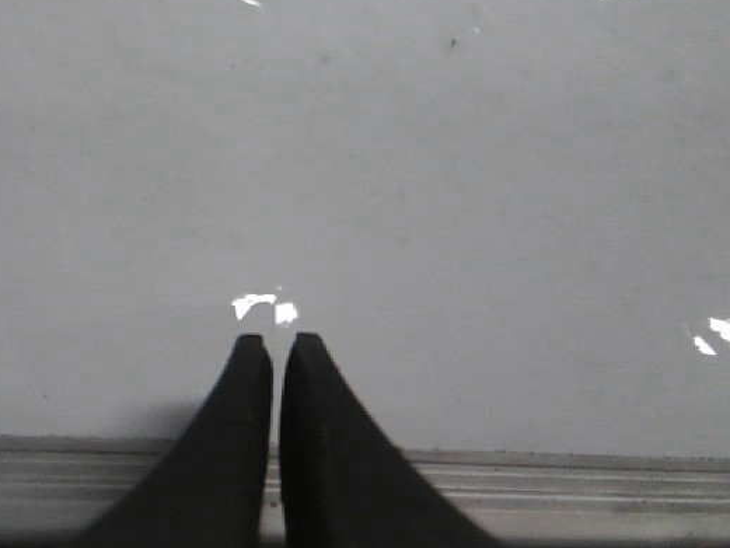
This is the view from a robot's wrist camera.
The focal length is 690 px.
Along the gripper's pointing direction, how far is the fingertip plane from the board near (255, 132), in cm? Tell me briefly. Around 5.5 cm to go.
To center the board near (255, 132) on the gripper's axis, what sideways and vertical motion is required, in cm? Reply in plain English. 0.5 cm to the left and 2.8 cm up to line up with the board near (255, 132).
